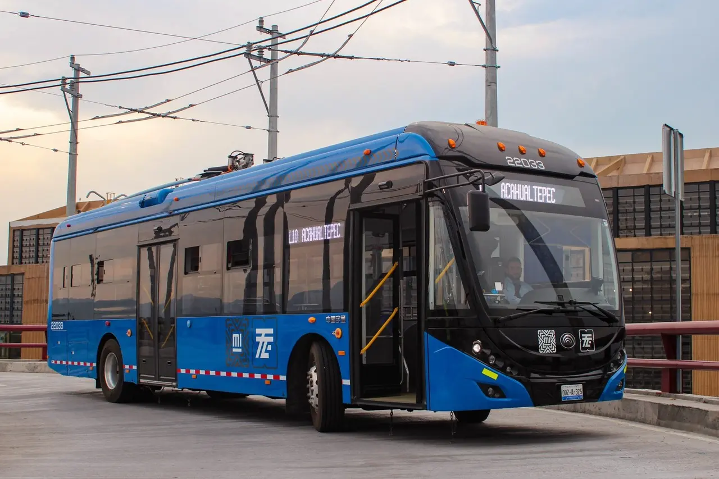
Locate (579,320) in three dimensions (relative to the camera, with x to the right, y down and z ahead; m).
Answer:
(2.26, 0.83, 10.20)

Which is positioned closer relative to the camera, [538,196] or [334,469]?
[334,469]

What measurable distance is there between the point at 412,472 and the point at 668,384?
5566mm

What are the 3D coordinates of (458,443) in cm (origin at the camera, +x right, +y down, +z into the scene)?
(101, 209, 1018)

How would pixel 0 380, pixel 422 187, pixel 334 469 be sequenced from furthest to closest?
pixel 0 380 > pixel 422 187 > pixel 334 469

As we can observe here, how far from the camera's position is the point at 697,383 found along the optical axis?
116 feet

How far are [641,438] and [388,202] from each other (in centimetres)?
360

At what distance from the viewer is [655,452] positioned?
30.1ft

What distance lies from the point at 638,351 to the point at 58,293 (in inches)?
914

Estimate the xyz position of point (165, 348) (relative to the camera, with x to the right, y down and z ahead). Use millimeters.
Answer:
(-2924, 1642, 14953)

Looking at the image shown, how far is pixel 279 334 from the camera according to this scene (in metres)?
12.1

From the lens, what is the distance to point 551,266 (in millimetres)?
10172

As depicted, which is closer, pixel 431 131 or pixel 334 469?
pixel 334 469

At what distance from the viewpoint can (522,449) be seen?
9.57 meters

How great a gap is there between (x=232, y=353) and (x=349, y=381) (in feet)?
9.08

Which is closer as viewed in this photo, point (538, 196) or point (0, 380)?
point (538, 196)

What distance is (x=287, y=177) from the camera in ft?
40.9

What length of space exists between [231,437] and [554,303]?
393cm

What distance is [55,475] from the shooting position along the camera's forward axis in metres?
8.31

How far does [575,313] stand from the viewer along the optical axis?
10188 millimetres

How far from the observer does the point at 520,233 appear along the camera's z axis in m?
10.2

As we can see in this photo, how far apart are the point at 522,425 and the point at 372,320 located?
8.49 ft

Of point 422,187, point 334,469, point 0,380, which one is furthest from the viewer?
point 0,380
